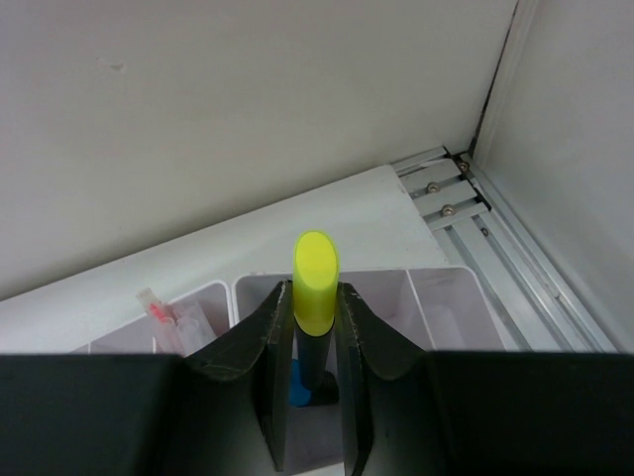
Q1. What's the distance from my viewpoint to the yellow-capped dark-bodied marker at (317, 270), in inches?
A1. Close to 4.7 in.

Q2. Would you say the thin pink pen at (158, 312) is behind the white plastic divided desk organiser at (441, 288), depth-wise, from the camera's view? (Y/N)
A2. N

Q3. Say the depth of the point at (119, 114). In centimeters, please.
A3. Roughly 24.8 cm.

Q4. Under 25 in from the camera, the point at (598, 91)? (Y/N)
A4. Y

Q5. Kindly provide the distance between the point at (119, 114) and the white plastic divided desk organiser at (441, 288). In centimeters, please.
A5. The distance is about 24.6 cm.

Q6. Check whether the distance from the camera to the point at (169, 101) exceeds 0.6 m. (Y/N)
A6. N

